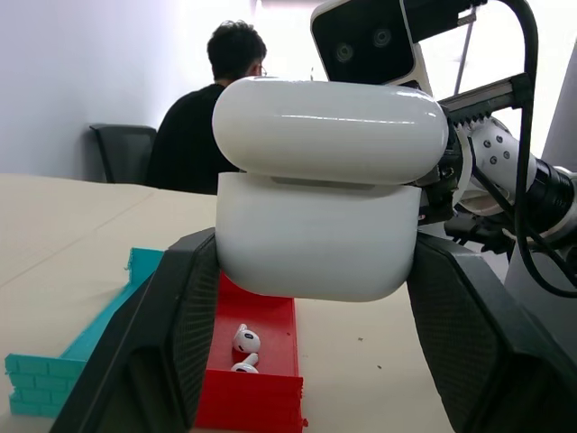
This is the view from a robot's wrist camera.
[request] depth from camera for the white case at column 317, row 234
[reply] 83 millimetres
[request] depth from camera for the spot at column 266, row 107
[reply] 74 millimetres
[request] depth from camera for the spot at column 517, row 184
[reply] 214 millimetres
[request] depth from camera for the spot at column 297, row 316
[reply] 314 millimetres
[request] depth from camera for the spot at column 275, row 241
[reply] 84 millimetres
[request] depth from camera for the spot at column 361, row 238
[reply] 83 millimetres
